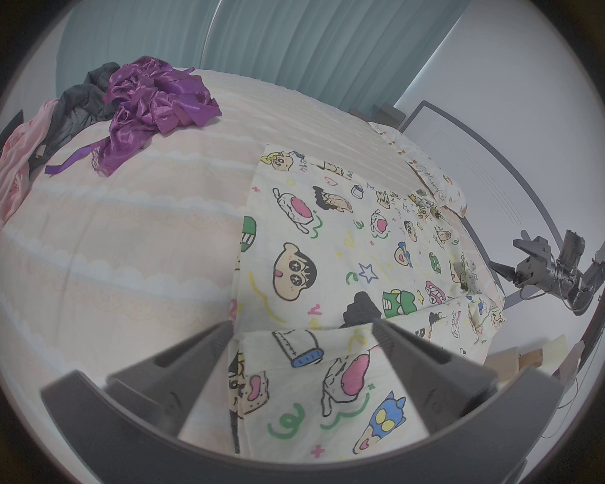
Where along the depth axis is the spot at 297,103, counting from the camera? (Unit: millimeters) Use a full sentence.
From the lens, the spot at 297,103 is about 533 millimeters away.
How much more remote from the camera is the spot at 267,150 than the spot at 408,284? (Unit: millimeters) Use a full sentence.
The spot at 267,150 is farther from the camera than the spot at 408,284 by 31 millimeters.
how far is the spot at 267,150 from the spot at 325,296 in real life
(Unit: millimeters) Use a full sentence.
Going straight from the spot at 325,296 to the spot at 267,150 covers 208 millimeters.
